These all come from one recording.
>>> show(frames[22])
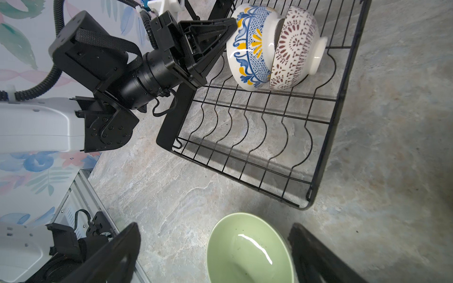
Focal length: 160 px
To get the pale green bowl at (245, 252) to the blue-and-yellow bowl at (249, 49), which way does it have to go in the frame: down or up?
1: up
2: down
1
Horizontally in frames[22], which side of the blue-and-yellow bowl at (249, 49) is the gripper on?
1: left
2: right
1
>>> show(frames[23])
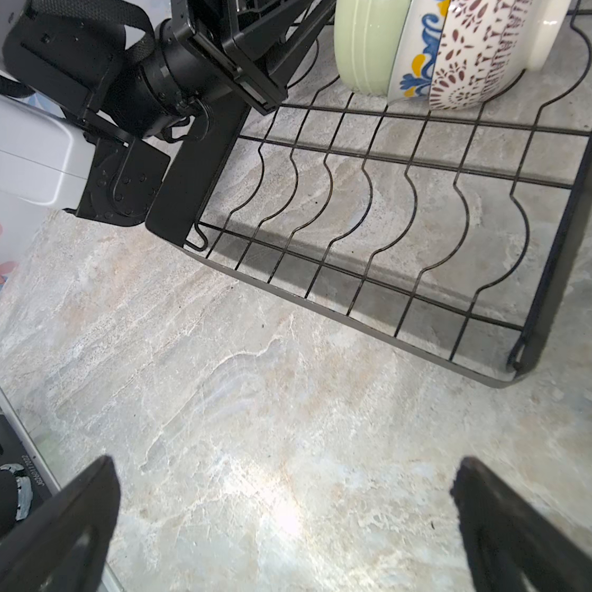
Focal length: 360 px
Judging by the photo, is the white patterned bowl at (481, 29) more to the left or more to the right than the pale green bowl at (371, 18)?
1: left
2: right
2
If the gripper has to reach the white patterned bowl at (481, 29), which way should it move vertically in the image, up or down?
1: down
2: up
2
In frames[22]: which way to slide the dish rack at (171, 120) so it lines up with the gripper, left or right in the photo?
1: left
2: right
2
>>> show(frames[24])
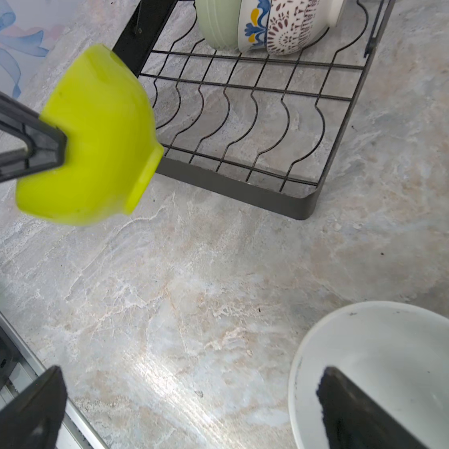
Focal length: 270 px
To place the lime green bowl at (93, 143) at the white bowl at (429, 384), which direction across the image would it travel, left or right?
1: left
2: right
2
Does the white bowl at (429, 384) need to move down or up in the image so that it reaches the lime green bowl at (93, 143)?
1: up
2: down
1
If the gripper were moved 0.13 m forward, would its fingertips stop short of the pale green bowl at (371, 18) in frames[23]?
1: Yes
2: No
1
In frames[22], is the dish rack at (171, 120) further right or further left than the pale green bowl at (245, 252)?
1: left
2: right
1
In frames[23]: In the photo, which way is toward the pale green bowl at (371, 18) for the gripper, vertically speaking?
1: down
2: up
2
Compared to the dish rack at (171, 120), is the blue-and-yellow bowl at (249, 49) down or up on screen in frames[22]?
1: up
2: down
1
